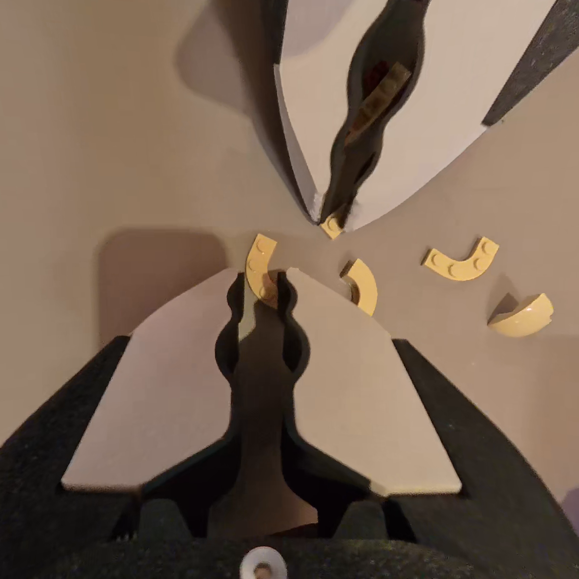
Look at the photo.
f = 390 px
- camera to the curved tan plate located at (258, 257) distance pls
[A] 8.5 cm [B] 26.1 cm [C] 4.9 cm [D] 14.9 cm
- [D] 14.9 cm
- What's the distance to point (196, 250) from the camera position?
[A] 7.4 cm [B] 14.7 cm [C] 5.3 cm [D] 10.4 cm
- [B] 14.7 cm
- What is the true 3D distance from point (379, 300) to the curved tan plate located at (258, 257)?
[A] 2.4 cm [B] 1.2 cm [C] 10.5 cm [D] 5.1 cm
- [D] 5.1 cm
